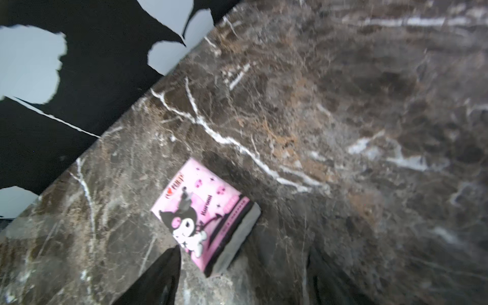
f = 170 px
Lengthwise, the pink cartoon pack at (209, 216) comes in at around 7.4 cm.
